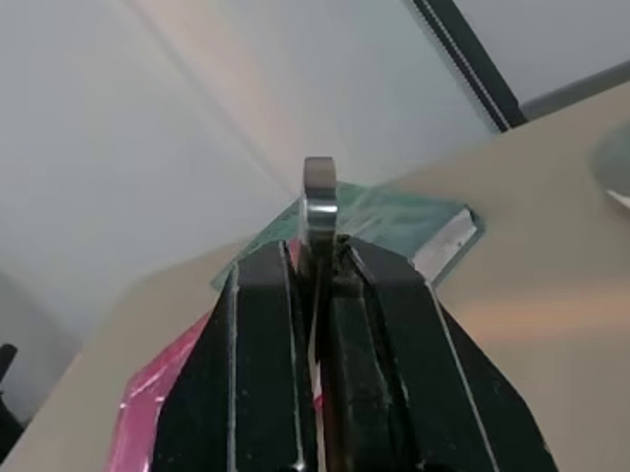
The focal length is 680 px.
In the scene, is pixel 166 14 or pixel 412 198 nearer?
pixel 412 198

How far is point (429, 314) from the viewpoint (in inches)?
2.99

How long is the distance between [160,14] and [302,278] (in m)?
0.865

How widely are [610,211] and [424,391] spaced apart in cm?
43.1

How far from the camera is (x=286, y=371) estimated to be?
2.59 inches

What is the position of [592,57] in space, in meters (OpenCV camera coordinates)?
(0.295, -0.191, 0.743)

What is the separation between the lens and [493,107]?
0.796 metres

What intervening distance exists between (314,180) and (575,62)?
745mm

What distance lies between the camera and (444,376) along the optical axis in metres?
0.068

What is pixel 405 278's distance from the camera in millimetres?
83

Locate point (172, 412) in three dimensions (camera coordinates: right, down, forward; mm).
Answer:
(-14, 17, 66)

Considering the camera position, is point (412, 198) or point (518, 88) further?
point (518, 88)

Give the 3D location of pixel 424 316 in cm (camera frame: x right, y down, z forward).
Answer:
(1.2, 0.9, 7.6)

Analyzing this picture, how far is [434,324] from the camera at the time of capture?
7.5 cm

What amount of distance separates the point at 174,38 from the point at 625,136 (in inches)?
25.03

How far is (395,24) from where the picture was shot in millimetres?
815

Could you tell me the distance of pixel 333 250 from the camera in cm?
8.7

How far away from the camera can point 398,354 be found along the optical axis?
7.0cm

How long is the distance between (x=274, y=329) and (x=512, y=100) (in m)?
0.775

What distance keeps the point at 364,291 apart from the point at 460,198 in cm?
50.6
